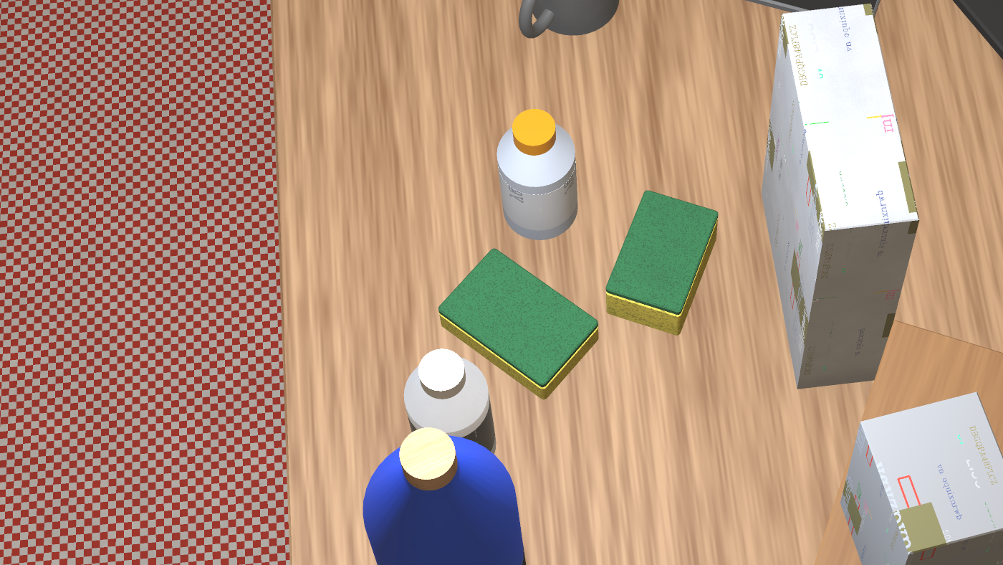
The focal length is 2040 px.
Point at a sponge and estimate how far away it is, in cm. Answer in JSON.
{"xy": [661, 262], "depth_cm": 143.8}
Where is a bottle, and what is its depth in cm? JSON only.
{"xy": [450, 398], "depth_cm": 132.5}
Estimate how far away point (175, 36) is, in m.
2.69
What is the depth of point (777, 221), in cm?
143.1
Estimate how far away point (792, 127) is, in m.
1.31
